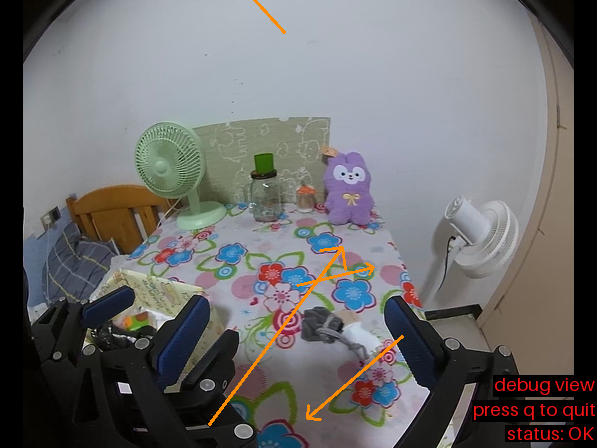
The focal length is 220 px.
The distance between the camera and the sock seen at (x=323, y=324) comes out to twenty-seven centimetres.
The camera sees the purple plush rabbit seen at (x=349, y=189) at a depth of fifty-six centimetres.
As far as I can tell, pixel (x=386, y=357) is twenty-five centimetres from the camera.
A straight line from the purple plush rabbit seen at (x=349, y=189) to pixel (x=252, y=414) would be fifty-three centimetres long.
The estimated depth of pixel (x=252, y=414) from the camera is eighteen centimetres.
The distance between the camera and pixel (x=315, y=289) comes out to thirty-eight centimetres.
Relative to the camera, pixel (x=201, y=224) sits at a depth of fifty-nine centimetres.
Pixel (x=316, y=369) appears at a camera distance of twenty-four centimetres.
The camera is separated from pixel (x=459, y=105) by fifty centimetres.
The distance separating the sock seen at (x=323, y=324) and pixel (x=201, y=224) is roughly forty-seven centimetres.
